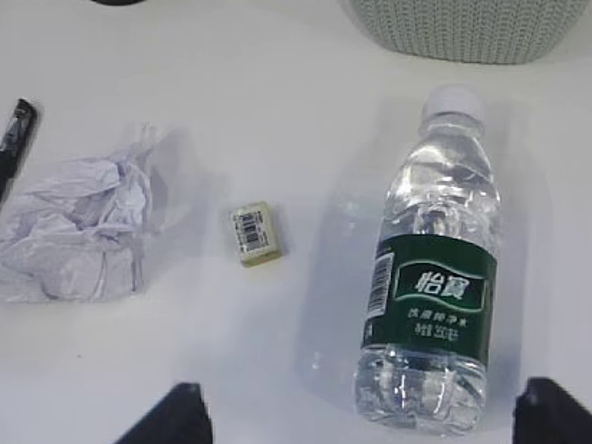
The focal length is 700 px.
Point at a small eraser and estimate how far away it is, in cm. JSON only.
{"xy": [253, 222], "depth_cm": 38.8}
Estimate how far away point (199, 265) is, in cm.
39.5
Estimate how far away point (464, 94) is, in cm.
36.9
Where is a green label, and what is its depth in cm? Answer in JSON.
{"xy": [433, 288], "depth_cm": 31.5}
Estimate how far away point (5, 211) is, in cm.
42.1
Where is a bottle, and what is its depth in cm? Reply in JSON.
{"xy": [420, 380], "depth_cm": 30.4}
